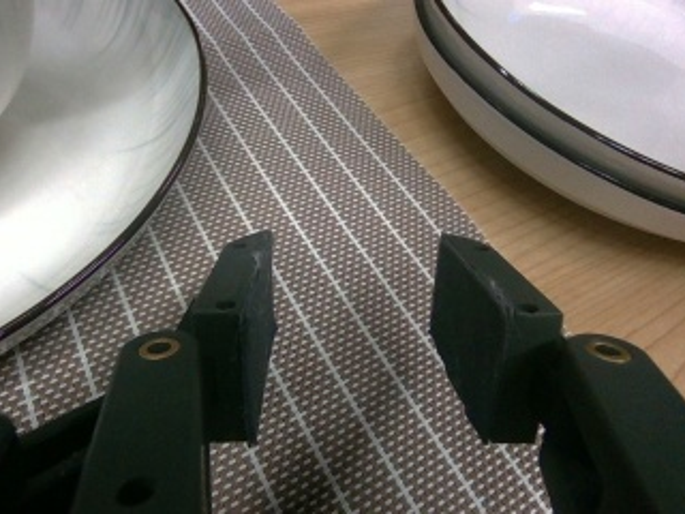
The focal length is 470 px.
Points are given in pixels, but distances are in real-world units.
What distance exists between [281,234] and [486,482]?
0.264ft

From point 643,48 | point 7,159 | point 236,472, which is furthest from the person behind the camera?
point 643,48

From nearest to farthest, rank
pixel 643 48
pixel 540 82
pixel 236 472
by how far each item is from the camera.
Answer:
pixel 236 472, pixel 540 82, pixel 643 48

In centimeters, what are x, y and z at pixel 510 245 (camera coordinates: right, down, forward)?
(5.1, -0.4, 14.6)

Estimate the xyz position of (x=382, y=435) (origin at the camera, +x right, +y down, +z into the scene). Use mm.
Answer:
(9, 41, 106)

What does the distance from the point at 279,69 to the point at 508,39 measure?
9.3cm

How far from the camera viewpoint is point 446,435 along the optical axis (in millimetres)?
109

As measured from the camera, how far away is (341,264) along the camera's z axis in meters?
0.131

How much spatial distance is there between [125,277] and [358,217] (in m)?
0.068

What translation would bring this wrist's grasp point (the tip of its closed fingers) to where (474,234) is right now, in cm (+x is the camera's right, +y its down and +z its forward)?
(3.8, -1.5, 3.1)

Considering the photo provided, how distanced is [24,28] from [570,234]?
158 millimetres

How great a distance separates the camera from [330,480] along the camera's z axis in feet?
0.323

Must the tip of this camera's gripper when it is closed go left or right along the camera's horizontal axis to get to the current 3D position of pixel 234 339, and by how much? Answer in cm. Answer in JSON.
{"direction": "left", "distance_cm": 1.9}

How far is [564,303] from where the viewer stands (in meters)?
0.137

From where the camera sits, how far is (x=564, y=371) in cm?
6.7

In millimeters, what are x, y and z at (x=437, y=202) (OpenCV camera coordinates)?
(30, -17, 150)

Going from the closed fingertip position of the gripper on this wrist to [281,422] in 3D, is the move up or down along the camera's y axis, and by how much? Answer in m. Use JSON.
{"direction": "down", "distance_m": 0.030}

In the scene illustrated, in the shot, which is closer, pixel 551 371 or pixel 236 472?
pixel 551 371

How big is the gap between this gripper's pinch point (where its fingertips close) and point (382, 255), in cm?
2.4

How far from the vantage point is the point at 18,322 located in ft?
0.246

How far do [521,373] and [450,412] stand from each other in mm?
44

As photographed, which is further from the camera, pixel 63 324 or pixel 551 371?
pixel 63 324

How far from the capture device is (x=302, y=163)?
0.494 ft

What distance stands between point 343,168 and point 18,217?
0.094 metres

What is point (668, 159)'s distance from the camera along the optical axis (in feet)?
0.541

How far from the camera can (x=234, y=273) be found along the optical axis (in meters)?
0.080

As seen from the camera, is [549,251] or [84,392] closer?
[84,392]
